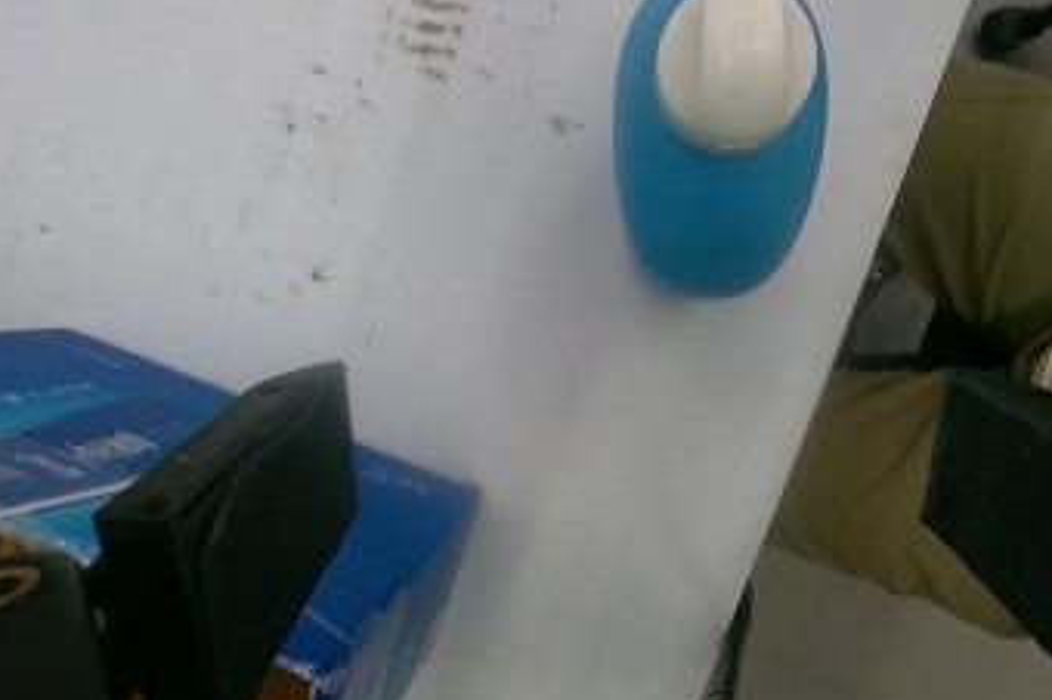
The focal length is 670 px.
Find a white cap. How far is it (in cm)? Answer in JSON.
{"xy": [737, 51], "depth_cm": 13.2}
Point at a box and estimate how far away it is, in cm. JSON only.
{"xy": [54, 416], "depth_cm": 25.7}
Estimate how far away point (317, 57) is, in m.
0.336
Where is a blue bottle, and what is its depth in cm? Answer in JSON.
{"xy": [719, 100], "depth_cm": 13.7}
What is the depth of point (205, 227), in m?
0.349
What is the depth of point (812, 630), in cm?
97.6
